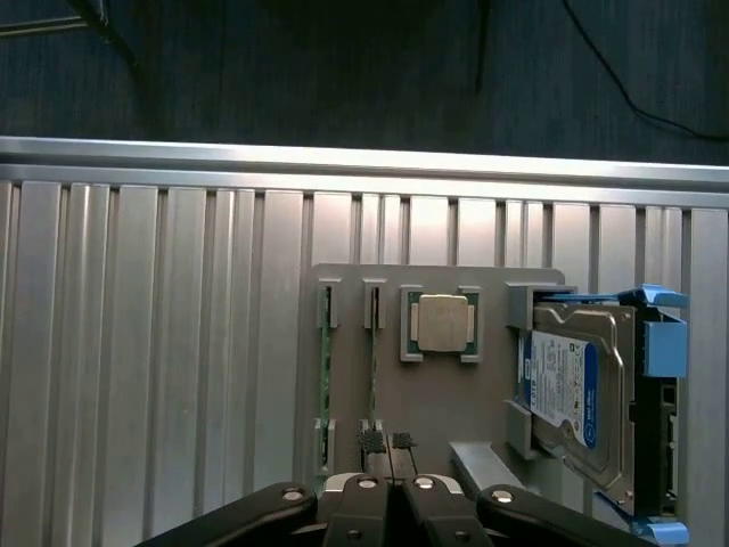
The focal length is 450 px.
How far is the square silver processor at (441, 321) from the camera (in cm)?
34.6
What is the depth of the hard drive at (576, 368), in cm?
26.6
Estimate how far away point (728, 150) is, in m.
1.280
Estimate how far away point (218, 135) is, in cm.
121.3
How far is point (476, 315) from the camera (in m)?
0.350
